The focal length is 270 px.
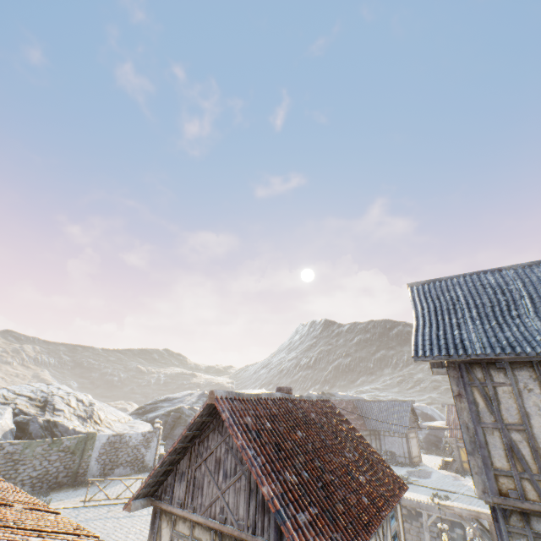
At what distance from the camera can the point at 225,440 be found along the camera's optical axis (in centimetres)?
738

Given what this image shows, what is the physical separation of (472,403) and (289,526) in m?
5.07

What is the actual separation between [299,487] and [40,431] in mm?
23894

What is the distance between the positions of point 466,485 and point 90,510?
26765mm

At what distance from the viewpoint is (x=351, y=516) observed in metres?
6.67

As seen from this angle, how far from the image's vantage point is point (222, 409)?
277 inches

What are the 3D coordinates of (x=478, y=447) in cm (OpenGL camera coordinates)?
(484, -412, -629)

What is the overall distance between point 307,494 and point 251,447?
1696 millimetres

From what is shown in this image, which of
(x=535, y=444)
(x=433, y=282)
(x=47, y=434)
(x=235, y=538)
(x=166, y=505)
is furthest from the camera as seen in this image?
(x=47, y=434)

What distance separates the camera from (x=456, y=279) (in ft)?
31.1

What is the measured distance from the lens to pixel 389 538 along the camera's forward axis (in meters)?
7.81

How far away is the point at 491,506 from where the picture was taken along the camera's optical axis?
6258 mm

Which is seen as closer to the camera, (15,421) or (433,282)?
(433,282)

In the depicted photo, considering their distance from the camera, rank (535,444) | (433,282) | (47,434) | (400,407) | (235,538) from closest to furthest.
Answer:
(535,444), (235,538), (433,282), (47,434), (400,407)

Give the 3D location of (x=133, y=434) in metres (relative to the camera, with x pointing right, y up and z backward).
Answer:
(-11.60, -13.97, -22.98)

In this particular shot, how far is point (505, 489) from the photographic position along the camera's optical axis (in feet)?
19.2

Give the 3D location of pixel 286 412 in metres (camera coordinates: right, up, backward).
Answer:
(0.56, -4.80, -9.12)

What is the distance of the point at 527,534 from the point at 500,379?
3136mm

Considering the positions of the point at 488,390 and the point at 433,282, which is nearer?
the point at 488,390

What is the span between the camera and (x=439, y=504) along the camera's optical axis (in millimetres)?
8734

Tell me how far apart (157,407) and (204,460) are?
3973 cm

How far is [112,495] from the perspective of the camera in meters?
17.2
